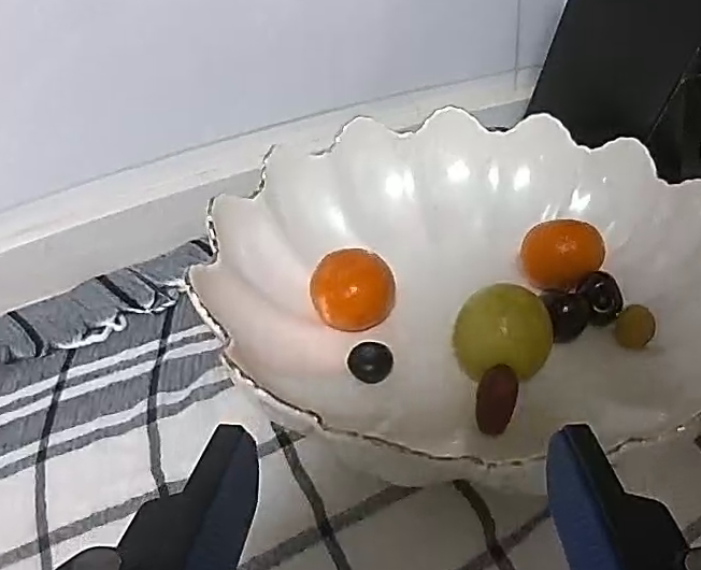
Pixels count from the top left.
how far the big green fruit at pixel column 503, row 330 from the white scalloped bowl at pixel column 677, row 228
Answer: 13.8 centimeters
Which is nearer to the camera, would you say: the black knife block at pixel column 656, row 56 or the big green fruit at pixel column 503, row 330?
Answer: the big green fruit
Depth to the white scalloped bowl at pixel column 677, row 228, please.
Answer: 34.3 centimeters
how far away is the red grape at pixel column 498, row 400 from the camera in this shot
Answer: 28.0 centimeters
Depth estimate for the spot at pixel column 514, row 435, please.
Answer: 28.9 centimeters
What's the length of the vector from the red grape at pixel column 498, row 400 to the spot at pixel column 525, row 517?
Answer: 5.3 centimeters
